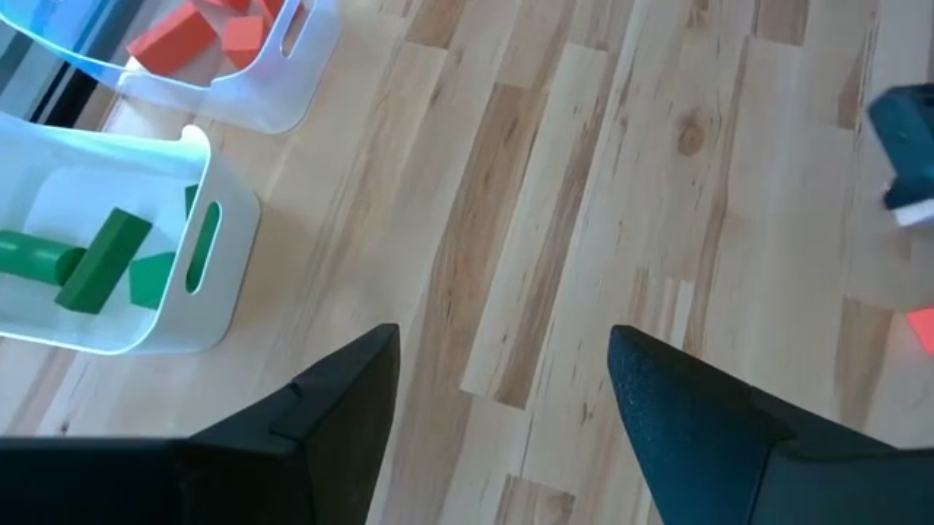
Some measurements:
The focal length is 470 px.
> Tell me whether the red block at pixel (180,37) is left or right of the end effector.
left
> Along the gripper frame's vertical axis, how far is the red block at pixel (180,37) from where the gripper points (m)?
up by 0.100 m
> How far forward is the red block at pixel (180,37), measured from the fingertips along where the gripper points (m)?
roughly 0.312 m
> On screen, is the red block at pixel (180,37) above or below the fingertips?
above
